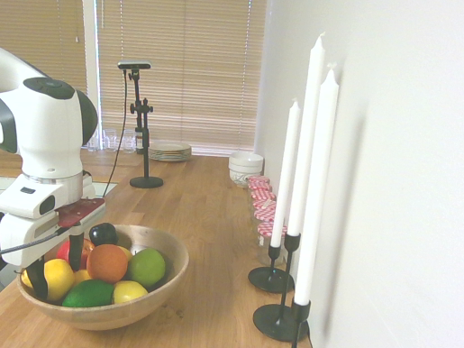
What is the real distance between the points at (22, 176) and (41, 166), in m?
0.045
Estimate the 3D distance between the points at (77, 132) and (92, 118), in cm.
11.3
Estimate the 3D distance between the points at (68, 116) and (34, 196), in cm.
12.2
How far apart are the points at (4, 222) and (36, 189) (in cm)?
6.2
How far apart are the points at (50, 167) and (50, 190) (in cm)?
3.4
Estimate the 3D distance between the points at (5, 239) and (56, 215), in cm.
8.5
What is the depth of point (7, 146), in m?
0.519
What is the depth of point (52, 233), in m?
0.559
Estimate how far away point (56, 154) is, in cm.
50.3
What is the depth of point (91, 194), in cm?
64.1
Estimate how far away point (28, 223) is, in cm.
49.0
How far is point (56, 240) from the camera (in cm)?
57.3
